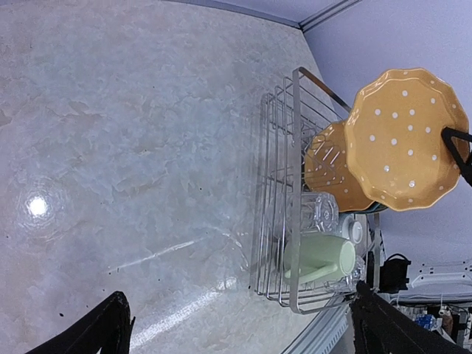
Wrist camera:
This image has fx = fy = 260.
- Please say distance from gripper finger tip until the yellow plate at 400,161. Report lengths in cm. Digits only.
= 31.3
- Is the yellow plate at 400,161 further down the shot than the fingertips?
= no
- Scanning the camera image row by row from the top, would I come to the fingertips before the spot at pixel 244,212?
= no
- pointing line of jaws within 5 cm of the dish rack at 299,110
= no
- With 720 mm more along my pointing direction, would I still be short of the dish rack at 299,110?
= no
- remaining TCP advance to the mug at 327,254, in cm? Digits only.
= 21.0
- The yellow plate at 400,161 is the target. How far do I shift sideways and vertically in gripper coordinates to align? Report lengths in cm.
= 22.1 to the right, then 2.8 down
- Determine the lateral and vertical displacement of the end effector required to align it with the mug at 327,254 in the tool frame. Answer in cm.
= 13.4 to the right, then 17.4 down
